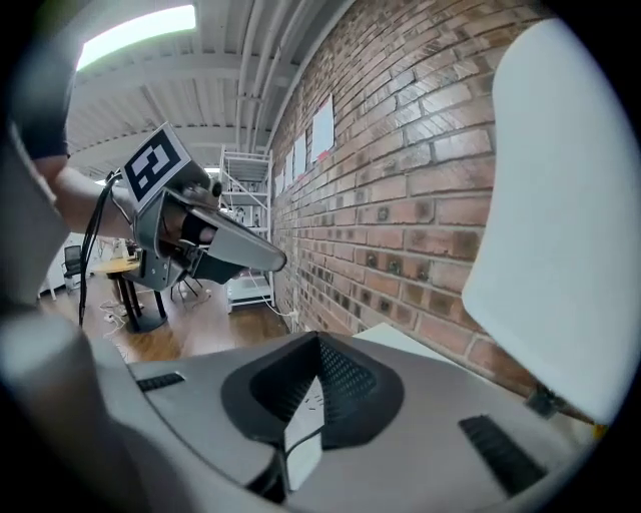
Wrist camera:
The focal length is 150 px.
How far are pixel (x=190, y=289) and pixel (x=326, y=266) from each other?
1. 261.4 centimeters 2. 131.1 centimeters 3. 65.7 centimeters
1
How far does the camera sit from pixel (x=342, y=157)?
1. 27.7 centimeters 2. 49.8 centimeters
2
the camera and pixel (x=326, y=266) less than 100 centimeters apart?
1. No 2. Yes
2
